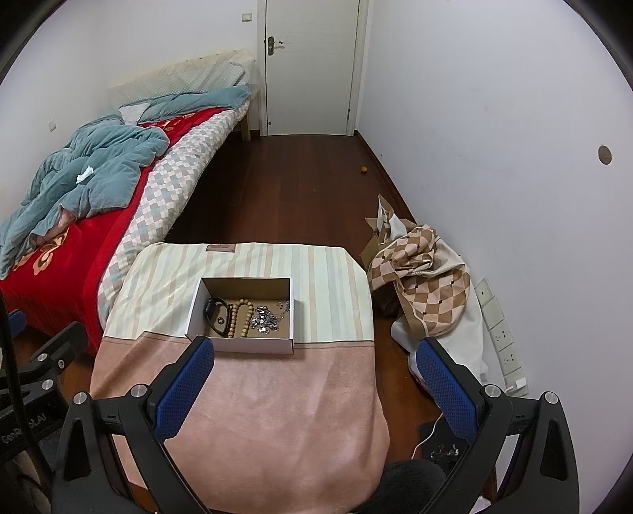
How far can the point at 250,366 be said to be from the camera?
395mm

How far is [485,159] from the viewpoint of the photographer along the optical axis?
0.646 metres

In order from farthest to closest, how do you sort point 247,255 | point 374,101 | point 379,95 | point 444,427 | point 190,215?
point 374,101, point 379,95, point 190,215, point 444,427, point 247,255

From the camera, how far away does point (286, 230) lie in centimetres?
127.3

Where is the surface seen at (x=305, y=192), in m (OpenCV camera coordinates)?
(-0.058, -0.483, 1.504)

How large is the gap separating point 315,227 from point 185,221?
771mm

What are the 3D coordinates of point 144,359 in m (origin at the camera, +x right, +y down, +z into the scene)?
(-0.333, 0.178, 0.368)

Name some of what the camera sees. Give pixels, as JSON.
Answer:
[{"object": "silver chain", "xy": [267, 318]}]

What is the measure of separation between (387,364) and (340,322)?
0.500 m

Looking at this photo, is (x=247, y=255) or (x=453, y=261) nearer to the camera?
(x=247, y=255)

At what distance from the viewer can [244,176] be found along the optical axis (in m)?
1.616

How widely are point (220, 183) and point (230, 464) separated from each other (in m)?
1.651

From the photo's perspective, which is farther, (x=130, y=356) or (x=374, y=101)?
(x=374, y=101)

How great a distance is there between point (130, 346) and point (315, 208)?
1.223 m

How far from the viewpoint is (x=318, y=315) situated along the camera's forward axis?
0.468 m

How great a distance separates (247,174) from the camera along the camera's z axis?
64.33 inches

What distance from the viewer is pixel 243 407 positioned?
34.7cm

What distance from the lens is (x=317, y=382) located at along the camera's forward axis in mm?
384
